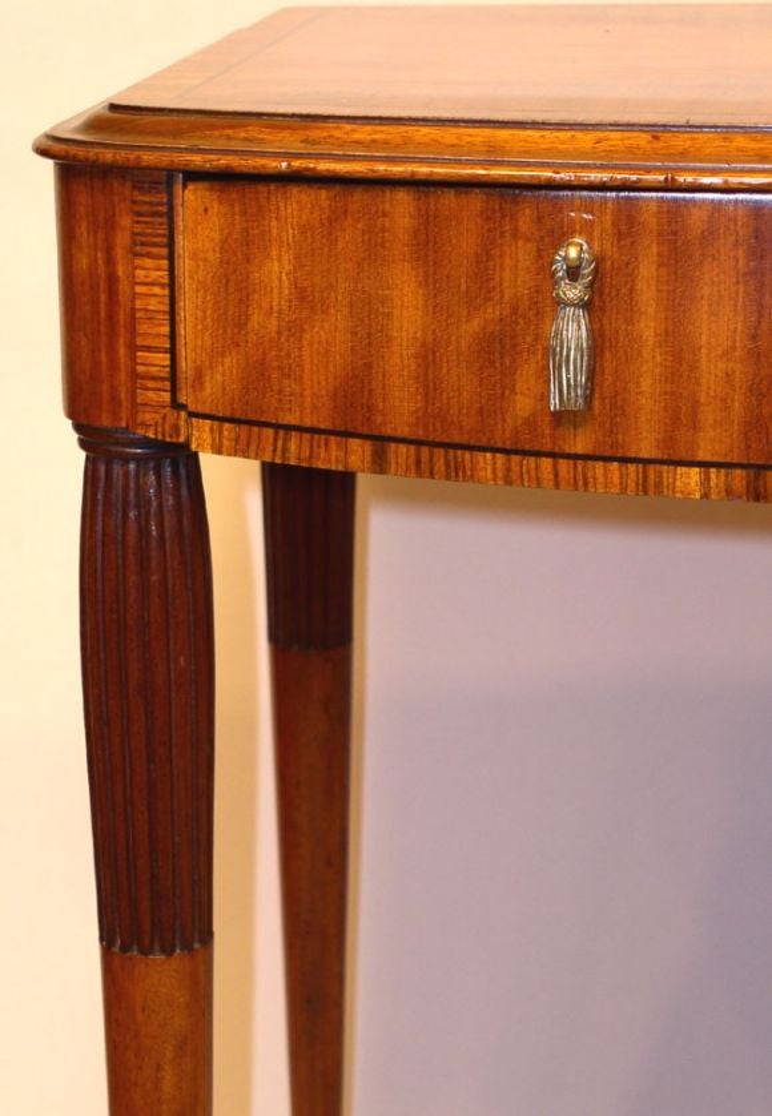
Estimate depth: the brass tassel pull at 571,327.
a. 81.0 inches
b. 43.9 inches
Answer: b. 43.9 inches
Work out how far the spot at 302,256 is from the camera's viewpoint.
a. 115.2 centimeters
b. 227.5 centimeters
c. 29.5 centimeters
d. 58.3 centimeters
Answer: a. 115.2 centimeters
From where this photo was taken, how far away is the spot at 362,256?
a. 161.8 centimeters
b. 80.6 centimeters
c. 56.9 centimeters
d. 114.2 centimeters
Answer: d. 114.2 centimeters
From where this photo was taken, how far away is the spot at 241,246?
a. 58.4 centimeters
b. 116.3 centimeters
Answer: b. 116.3 centimeters
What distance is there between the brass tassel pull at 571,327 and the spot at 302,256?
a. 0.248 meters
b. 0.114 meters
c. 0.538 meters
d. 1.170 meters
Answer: b. 0.114 meters
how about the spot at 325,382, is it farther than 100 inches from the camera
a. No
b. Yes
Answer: a. No
